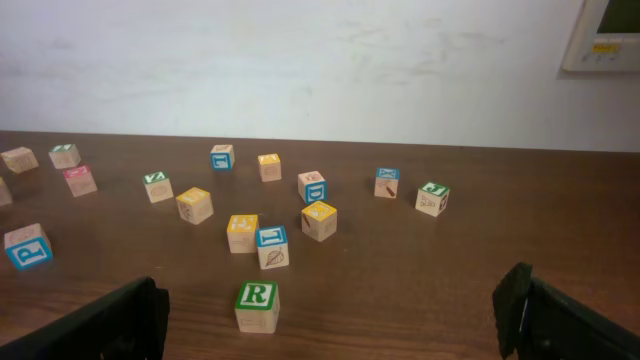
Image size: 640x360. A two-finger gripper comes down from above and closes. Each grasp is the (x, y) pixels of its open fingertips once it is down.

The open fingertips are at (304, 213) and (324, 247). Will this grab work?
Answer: Yes

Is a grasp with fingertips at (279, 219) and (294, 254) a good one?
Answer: No

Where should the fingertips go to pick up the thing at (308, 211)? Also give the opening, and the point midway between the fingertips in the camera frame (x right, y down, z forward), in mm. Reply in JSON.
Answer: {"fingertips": [[301, 240], [338, 217]], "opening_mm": 61, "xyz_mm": [4, 58, 384]}

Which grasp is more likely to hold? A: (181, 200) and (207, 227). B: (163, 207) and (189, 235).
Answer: A

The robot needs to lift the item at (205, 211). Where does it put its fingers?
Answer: [[176, 226], [216, 199]]

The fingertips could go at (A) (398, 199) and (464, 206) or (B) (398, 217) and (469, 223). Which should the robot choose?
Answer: A

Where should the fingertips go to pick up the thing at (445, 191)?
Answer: [[413, 197], [450, 212]]

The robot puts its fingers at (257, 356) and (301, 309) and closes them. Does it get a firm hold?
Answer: No

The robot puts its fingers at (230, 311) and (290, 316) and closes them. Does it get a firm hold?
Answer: Yes

